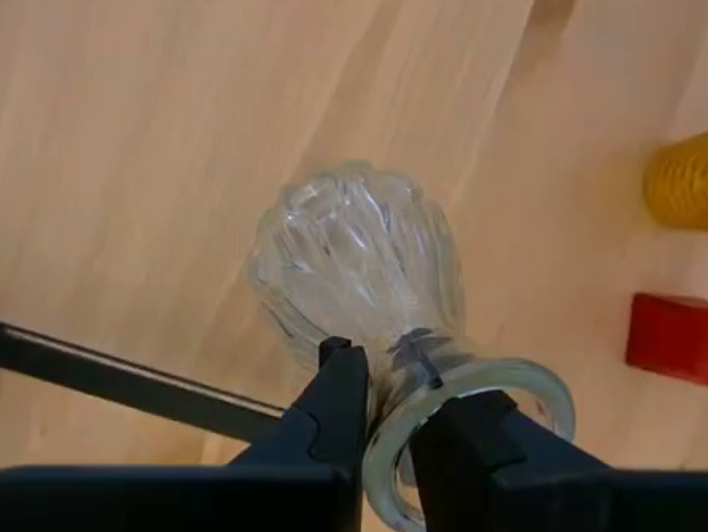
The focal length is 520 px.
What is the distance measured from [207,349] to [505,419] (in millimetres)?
143

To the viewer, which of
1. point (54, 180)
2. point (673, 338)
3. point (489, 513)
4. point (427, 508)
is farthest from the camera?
point (673, 338)

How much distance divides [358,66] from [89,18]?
9.9 centimetres

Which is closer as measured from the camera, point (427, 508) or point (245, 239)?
point (427, 508)

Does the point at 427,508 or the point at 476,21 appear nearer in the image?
the point at 427,508

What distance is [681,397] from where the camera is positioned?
0.372 meters

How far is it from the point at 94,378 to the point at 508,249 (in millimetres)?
273

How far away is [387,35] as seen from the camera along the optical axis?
0.633 feet

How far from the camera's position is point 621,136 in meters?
0.356

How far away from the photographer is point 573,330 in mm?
362

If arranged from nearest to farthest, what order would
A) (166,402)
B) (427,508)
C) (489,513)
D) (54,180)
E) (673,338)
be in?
1. (489,513)
2. (427,508)
3. (166,402)
4. (54,180)
5. (673,338)

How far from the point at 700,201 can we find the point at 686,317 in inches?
2.79

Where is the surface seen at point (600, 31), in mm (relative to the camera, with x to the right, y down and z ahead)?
(165, -157, 350)

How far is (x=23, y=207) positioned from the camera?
0.596 ft

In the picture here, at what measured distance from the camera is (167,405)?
162 mm

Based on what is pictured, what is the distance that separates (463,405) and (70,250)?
0.164 meters

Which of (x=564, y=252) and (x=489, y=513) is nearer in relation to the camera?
(x=489, y=513)

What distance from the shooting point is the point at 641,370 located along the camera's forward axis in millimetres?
367

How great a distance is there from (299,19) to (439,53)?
0.054 m

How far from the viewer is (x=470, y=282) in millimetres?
352

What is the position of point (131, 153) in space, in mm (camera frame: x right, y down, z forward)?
(-82, -41, 185)

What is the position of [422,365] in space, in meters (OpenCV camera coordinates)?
(0.012, 0.018, 0.092)

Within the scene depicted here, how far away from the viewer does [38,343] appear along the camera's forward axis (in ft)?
0.516
